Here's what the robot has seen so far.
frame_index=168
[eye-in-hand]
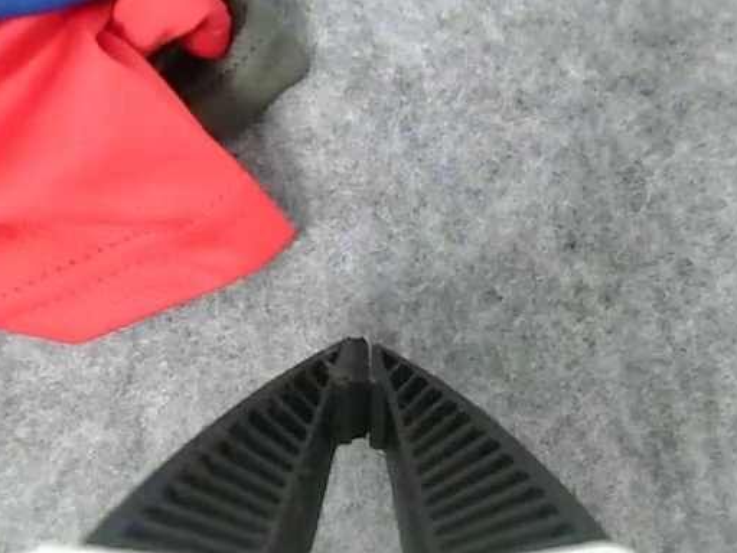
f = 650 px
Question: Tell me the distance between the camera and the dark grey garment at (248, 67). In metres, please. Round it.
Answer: Approx. 0.14 m

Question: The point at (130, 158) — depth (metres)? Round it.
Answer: Approx. 0.11 m

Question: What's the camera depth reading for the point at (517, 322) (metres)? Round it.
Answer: Approx. 0.14 m

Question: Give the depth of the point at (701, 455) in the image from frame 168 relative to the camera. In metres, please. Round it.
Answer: Approx. 0.13 m

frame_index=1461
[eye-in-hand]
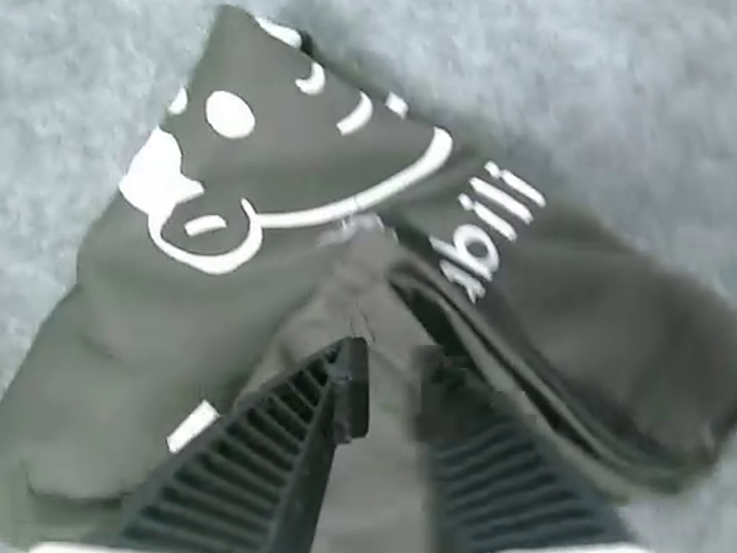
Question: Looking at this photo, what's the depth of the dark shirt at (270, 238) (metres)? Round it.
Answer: Approx. 0.17 m

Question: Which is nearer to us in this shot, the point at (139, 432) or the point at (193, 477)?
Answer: The point at (193, 477)

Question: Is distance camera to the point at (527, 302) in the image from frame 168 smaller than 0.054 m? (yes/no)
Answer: No

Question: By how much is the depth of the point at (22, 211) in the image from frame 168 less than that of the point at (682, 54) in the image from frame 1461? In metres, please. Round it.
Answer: 0.08 m

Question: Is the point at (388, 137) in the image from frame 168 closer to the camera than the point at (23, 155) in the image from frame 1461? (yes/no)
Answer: Yes

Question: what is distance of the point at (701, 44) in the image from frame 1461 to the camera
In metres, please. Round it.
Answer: Approx. 0.19 m

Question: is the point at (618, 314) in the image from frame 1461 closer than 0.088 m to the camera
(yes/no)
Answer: No

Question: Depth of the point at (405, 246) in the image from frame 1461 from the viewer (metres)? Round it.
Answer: Approx. 0.16 m

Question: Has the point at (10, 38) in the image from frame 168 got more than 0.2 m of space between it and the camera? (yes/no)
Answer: No

